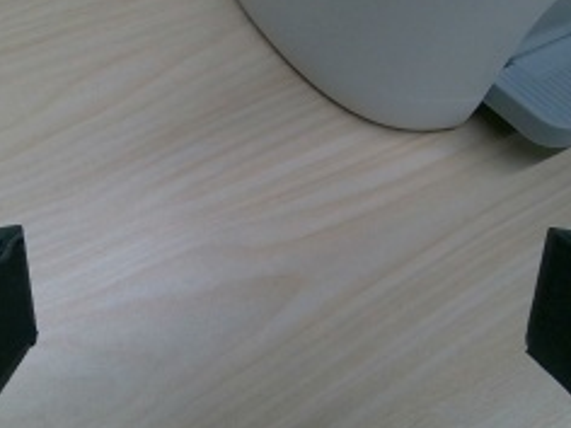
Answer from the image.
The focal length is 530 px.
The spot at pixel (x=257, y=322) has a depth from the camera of 18.2 cm.
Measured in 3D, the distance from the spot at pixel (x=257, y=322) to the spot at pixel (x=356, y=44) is 11.2 cm.
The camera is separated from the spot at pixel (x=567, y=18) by 21.5 cm.
